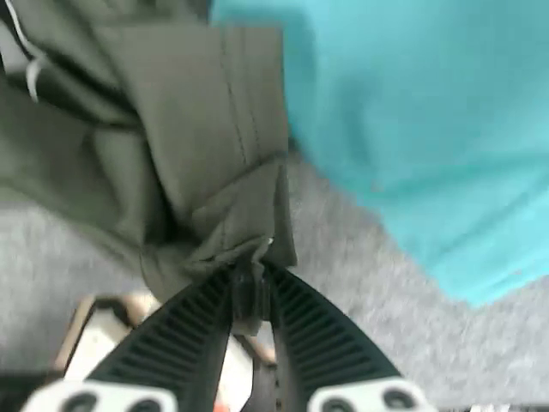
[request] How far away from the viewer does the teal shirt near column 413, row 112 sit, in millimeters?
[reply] 133 mm
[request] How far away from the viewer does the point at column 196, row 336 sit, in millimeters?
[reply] 95 mm
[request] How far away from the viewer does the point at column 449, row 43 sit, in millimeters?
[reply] 119 mm
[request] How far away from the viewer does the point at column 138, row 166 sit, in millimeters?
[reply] 150 mm
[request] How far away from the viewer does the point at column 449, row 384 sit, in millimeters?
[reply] 251 mm
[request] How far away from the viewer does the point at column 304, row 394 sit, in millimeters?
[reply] 79 mm
